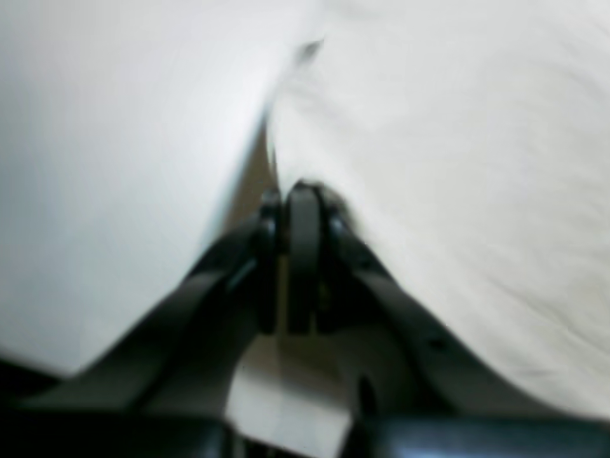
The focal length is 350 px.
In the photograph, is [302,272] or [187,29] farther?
[187,29]

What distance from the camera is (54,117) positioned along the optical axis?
18.2 centimetres

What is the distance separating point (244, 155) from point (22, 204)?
0.12 m

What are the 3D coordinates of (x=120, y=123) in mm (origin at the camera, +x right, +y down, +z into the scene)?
(-105, -60, 192)

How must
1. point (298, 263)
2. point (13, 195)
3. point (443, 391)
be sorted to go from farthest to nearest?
point (13, 195)
point (298, 263)
point (443, 391)

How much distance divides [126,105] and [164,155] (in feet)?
0.12

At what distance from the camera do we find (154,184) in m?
0.19

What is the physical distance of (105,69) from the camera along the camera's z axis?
19.5cm

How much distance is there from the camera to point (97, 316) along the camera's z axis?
17.2 cm

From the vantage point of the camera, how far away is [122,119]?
193mm

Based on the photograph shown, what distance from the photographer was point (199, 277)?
0.08m

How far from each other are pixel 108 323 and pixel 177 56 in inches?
6.34

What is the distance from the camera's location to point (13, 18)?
0.18 m

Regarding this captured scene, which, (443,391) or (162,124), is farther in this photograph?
(162,124)

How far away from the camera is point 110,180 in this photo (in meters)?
0.18

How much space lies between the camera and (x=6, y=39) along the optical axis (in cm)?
18.1

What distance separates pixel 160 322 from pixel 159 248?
13.4 centimetres

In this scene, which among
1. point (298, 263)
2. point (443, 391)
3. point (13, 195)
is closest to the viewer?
point (443, 391)

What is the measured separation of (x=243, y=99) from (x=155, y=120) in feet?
0.18

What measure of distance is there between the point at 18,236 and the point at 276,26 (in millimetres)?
200

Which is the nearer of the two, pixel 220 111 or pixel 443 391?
pixel 443 391

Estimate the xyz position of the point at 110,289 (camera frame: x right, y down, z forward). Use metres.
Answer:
(-0.102, 0.031, 0.176)

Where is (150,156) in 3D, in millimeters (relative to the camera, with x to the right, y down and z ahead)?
(-88, -41, 194)
